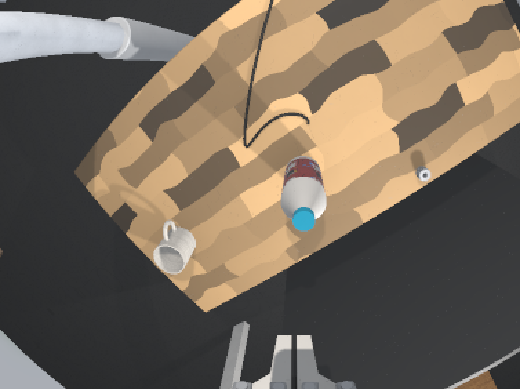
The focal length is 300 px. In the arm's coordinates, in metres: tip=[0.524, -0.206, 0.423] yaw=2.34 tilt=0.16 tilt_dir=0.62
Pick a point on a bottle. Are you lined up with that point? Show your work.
Bottle: at (302, 192)
Where the gripper would land: (299, 143)
Error right in the image ≈ 0.006 m
Error up in the image ≈ -0.035 m
Image right, in the arm's axes = (cos(yaw), sin(yaw)) = (cos(2.34), sin(2.34)) = (-0.696, 0.718)
Image up, in the arm's axes = (-sin(yaw), cos(yaw)) = (-0.718, -0.696)
Move = error right · image right + error up · image up = 0.006 · (-0.696, 0.718) + (-0.035) · (-0.718, -0.696) = (0.021, 0.029) m
Target = tip + move = (0.524, -0.206) + (0.021, 0.029) = (0.545, -0.177) m
Length of the move = √(0.021² + 0.029²) = 0.036 m
Lined up (within 0.02 m)? 0.036 ≥ 0.02, so no
